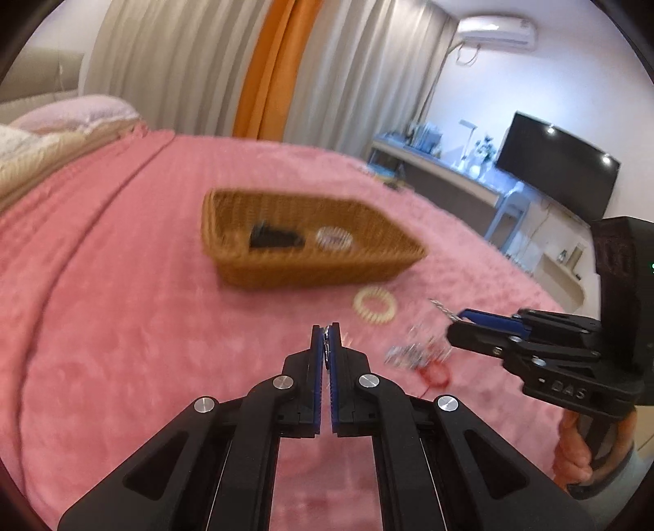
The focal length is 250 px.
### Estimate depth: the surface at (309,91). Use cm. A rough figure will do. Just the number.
168

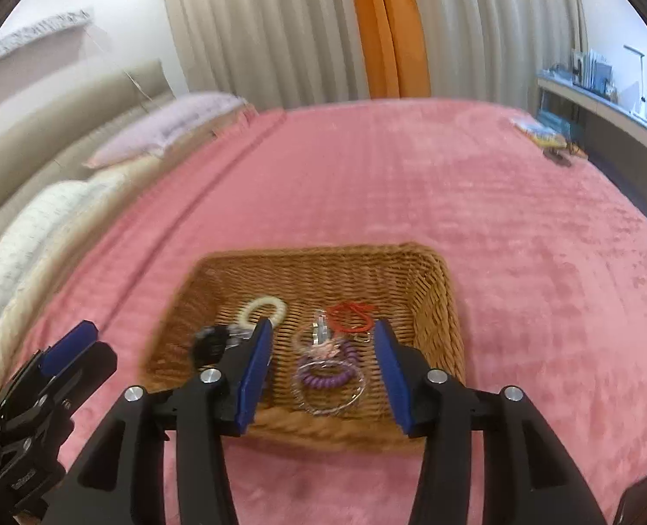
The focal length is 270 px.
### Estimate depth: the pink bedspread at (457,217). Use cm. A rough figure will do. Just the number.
37

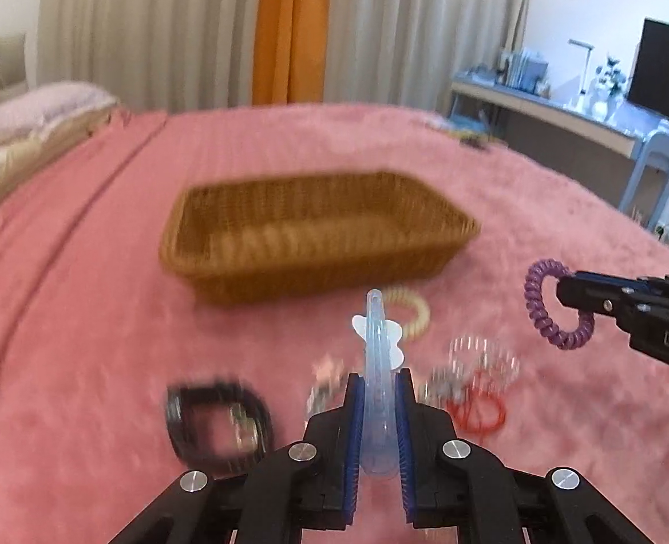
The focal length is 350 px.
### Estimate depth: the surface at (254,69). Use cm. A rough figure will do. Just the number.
173

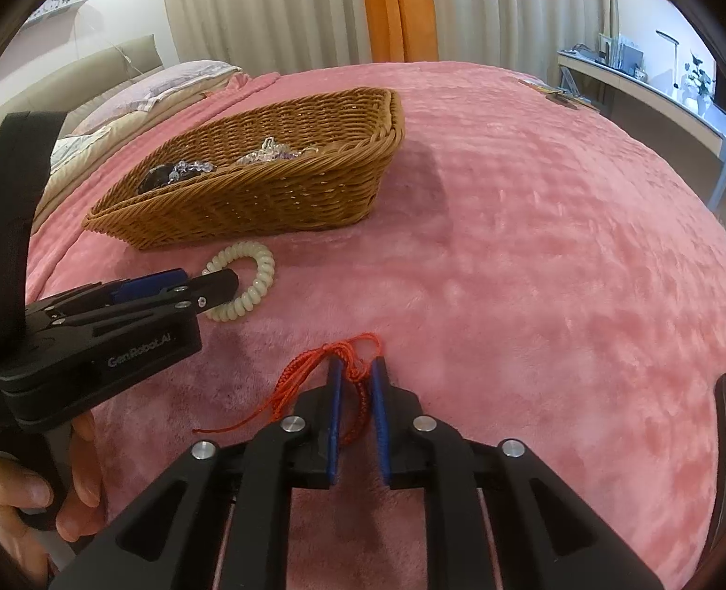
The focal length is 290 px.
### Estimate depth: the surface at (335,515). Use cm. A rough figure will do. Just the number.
8

